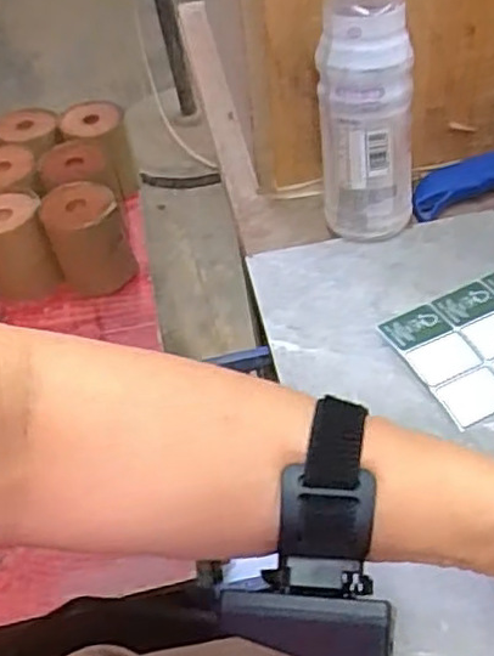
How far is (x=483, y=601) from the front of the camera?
1.232 ft

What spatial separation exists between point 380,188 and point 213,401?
302 mm

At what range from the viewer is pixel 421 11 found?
53.3cm

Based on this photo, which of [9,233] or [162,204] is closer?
[9,233]

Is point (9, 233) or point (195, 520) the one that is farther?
point (9, 233)

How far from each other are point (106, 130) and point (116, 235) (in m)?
0.18

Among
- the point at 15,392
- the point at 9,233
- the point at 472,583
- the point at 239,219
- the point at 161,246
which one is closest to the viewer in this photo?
the point at 15,392

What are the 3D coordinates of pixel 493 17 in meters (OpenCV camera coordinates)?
(0.181, -0.228, 0.546)

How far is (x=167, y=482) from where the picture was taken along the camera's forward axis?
0.912 feet

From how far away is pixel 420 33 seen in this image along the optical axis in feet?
1.78

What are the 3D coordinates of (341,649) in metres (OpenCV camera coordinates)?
(0.037, 0.125, 0.287)

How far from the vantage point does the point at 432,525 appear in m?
0.28

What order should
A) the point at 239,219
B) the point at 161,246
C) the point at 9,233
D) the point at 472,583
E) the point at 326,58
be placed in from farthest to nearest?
the point at 161,246 > the point at 9,233 > the point at 239,219 > the point at 326,58 > the point at 472,583

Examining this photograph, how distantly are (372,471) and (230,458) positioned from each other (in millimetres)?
55

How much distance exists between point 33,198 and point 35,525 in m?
0.68

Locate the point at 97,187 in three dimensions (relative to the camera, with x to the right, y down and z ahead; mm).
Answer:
(-169, -161, 888)

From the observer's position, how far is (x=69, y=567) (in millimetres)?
702

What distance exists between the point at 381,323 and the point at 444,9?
232mm

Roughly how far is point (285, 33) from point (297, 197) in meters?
0.14

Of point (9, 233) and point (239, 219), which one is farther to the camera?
point (9, 233)

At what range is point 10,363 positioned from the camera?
0.891ft

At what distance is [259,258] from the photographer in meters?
0.57

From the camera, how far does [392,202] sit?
0.55m
